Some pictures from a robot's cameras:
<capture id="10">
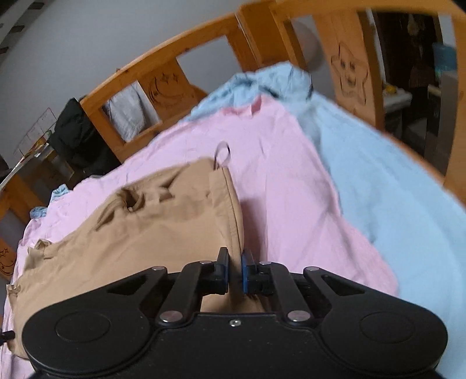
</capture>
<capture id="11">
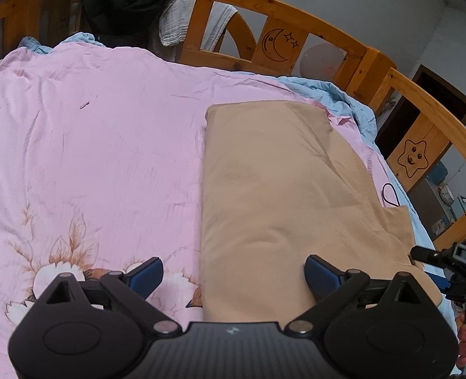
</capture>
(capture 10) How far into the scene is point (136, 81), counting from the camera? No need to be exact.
48 centimetres.
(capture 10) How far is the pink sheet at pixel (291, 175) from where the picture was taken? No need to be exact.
23 centimetres.
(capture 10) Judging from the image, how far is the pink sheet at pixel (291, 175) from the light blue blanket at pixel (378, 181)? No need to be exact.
10 centimetres.
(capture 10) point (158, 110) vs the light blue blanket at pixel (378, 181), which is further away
Point (158, 110).
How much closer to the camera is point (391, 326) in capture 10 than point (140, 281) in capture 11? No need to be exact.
6 centimetres.
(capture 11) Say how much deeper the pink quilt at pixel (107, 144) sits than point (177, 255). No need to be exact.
6 centimetres.
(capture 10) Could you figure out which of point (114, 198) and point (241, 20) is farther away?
Point (241, 20).
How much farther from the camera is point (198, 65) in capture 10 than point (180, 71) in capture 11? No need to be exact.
131 centimetres.
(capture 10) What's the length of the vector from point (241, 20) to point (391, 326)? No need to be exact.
60 centimetres.
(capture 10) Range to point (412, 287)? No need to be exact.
12 centimetres.
